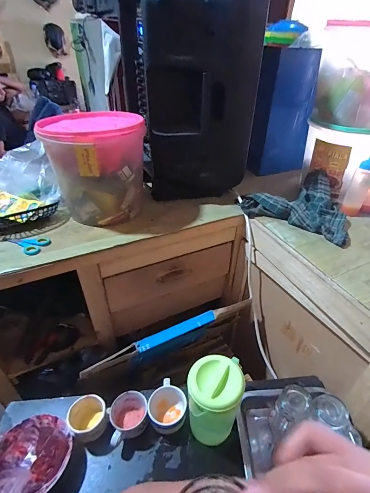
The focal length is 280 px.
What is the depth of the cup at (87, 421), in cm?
62.2
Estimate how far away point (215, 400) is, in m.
0.540
